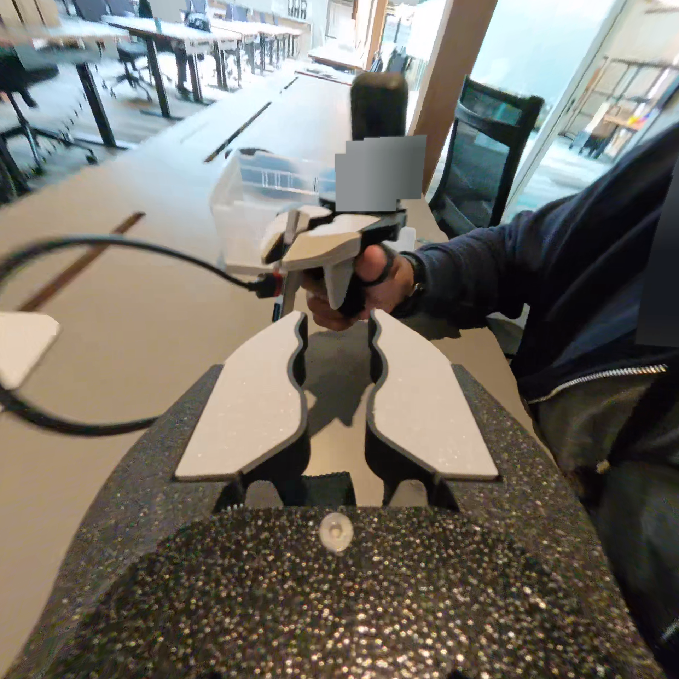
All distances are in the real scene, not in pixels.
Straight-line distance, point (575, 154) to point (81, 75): 582.8 cm.
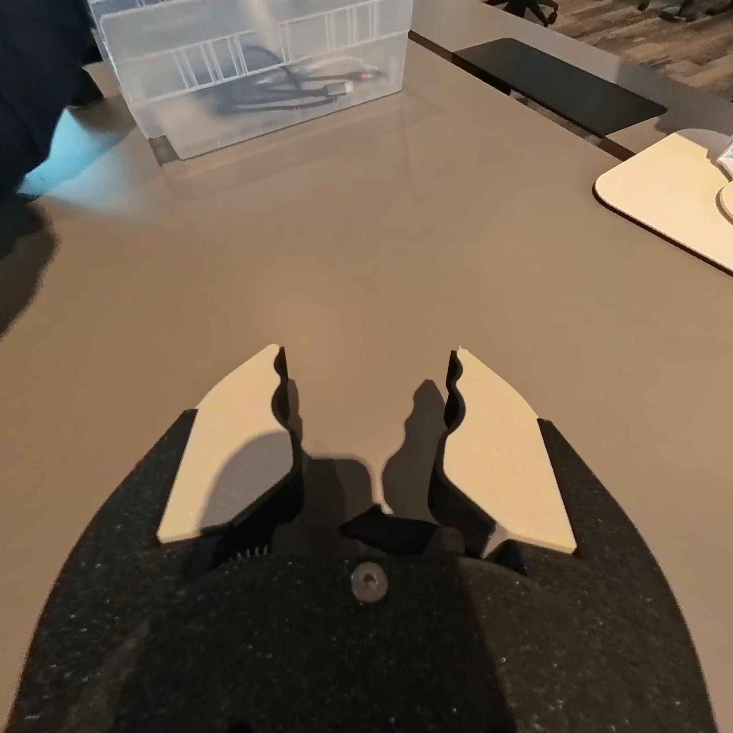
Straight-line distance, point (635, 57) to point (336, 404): 348.8 cm.
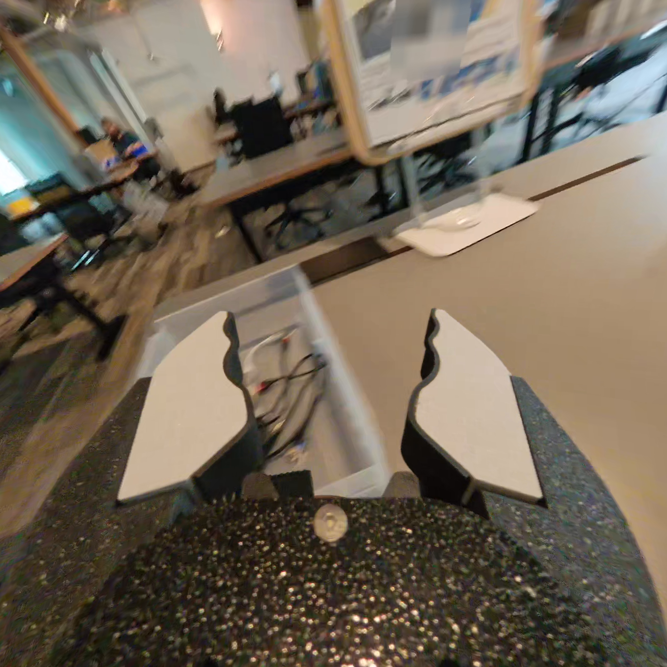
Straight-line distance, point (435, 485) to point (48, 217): 518.6 cm.
